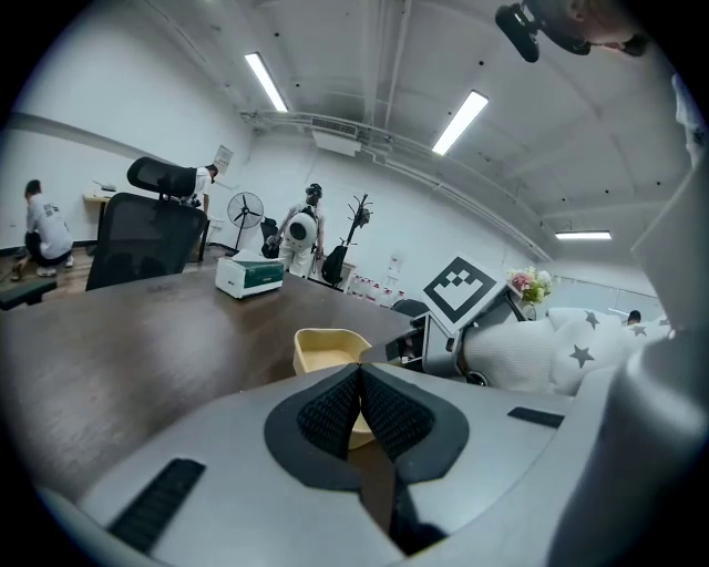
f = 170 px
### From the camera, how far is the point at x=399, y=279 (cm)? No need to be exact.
Its depth is about 336 centimeters.

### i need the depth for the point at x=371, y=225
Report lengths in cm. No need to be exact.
Close to 327 centimeters.

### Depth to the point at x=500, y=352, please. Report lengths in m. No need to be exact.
Roughly 0.10 meters.

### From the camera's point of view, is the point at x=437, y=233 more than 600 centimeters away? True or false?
False.

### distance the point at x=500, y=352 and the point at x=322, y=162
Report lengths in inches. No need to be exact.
About 161 inches, straight-line.

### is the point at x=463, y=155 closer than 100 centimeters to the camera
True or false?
False.

